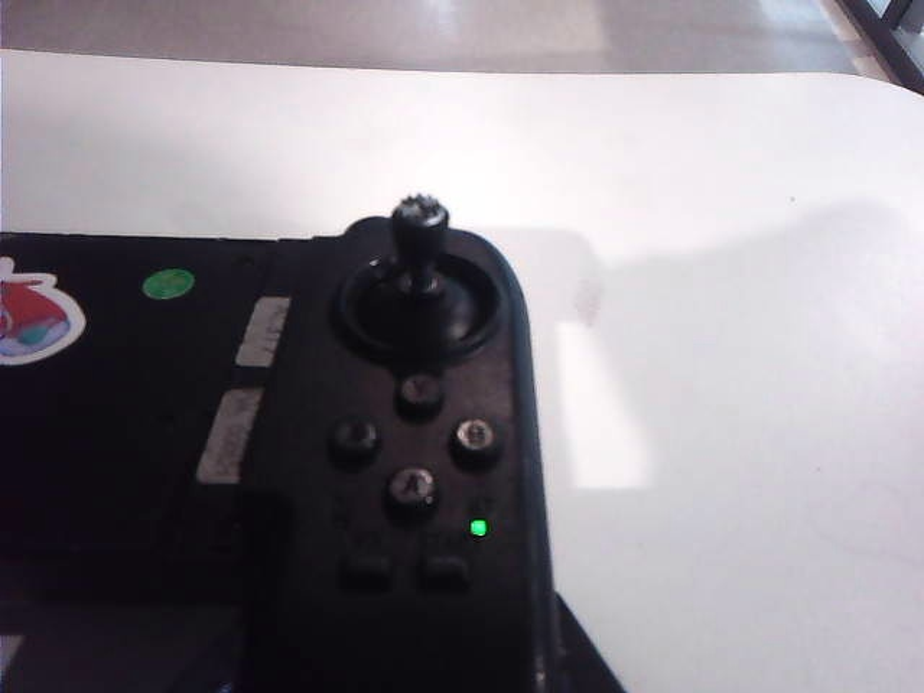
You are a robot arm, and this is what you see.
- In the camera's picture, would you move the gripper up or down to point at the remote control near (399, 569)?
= up
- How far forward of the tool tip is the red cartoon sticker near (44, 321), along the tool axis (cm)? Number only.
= 4.2
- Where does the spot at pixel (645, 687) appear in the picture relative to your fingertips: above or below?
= Below.
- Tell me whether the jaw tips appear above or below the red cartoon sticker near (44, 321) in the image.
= Below.
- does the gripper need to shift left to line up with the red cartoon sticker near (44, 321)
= Yes.
